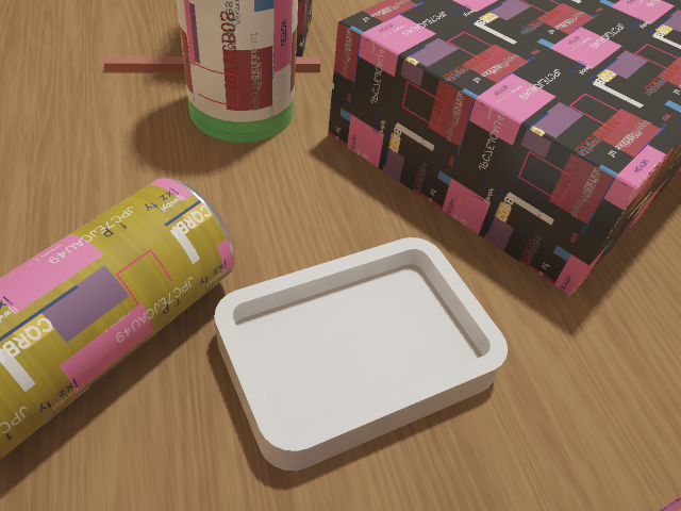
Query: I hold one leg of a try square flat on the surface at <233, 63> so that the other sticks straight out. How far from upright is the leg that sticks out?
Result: 90 degrees
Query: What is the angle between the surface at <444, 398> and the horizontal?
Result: 90 degrees
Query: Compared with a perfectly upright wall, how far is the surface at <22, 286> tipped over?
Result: 84 degrees
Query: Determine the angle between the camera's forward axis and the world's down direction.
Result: 41 degrees
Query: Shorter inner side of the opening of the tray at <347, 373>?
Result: 6 centimetres
